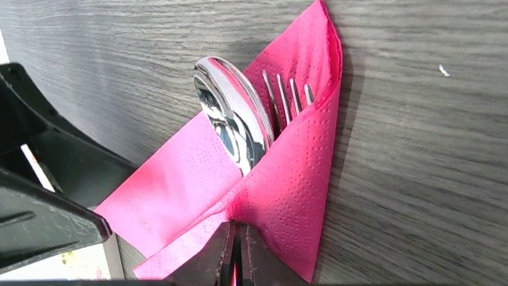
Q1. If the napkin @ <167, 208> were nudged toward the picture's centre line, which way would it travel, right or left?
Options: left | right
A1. right

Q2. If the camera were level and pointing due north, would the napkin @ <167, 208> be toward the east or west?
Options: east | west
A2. west

